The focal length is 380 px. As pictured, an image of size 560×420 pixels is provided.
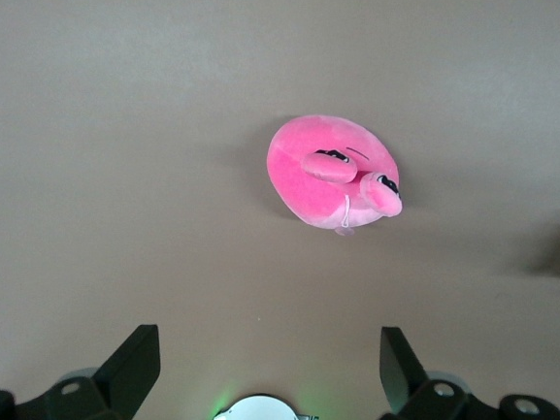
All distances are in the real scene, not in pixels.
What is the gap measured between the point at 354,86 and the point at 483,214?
0.962ft

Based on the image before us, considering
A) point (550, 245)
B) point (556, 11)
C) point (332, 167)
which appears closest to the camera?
point (332, 167)

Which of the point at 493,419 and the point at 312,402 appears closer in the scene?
the point at 493,419

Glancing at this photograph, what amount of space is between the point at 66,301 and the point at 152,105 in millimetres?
382

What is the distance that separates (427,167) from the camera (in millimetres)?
578

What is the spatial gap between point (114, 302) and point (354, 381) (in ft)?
1.501

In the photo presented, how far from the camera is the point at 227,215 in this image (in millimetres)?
616

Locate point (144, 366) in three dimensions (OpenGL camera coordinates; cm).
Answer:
(-5.0, -5.7, -13.9)

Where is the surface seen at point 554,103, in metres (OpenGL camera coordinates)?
(0.411, 0.160, -0.543)

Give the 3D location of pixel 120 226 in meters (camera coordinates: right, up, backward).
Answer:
(-0.263, -0.027, -0.630)

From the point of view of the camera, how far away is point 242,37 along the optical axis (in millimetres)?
542

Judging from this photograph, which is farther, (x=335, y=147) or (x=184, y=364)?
(x=184, y=364)

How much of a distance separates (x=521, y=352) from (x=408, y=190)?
1.233 ft

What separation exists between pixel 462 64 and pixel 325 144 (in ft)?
0.848

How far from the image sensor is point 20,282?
0.668 meters

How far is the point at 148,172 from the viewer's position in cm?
60.3

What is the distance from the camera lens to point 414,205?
595 millimetres

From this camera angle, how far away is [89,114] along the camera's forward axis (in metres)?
0.583

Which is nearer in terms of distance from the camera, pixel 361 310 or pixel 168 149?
pixel 168 149

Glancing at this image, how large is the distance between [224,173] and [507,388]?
0.646 m

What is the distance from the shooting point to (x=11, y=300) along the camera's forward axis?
678 mm

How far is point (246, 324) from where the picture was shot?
668 millimetres

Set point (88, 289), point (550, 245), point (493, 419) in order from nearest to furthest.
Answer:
point (493, 419) < point (550, 245) < point (88, 289)
